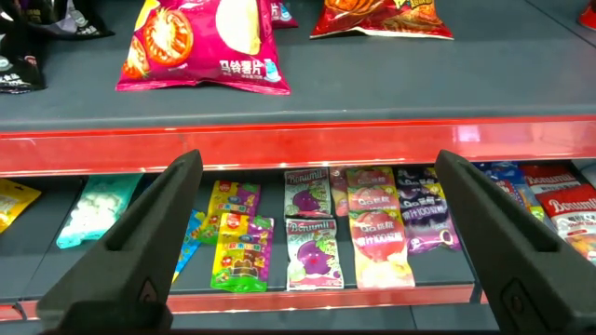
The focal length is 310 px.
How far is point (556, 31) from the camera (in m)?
0.39
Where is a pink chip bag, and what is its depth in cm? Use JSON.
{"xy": [203, 41], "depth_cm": 26.1}
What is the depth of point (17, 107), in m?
0.29
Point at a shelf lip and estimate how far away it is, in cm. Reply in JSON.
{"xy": [272, 145], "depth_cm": 26.5}
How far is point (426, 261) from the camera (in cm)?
61.7
